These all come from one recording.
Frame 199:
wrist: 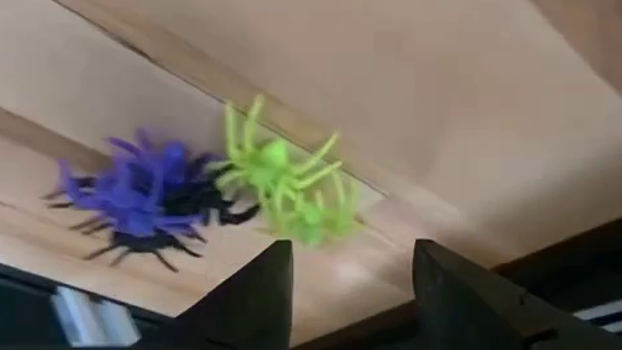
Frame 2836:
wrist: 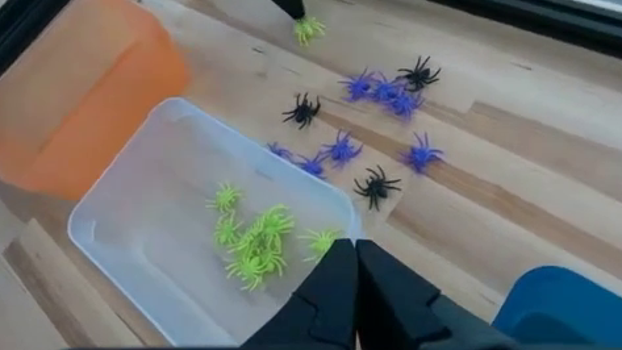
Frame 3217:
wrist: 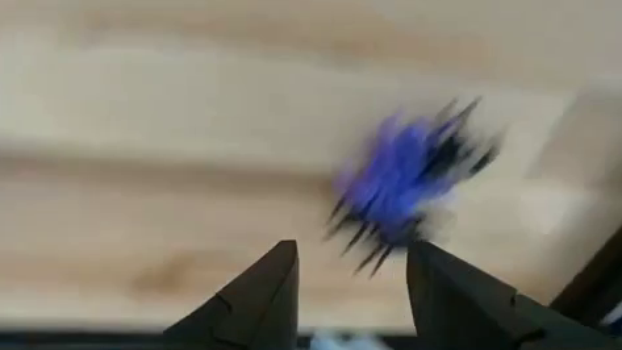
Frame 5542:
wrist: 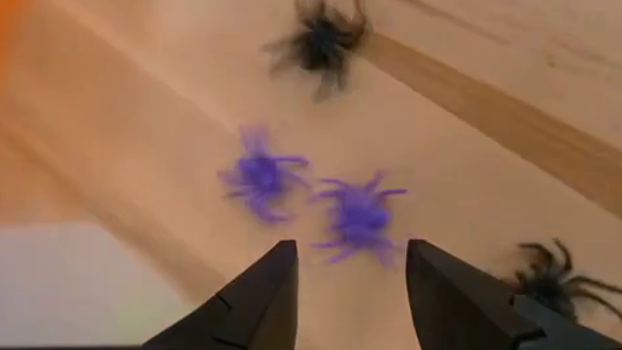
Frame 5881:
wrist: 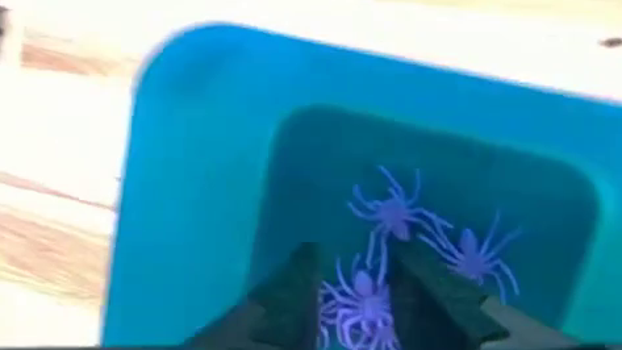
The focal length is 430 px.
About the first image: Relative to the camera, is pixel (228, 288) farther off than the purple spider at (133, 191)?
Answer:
no
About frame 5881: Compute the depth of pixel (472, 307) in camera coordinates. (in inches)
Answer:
2.7 inches
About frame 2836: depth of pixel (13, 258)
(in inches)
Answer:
15.7 inches
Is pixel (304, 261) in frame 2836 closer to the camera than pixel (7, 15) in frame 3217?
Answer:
no
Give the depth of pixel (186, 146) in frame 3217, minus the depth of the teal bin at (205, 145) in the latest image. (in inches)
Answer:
-1.5 inches
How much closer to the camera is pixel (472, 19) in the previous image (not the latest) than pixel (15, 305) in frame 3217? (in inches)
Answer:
2.1 inches
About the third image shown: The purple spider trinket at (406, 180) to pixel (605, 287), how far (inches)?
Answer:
3.9 inches
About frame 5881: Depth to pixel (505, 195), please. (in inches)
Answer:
5.2 inches
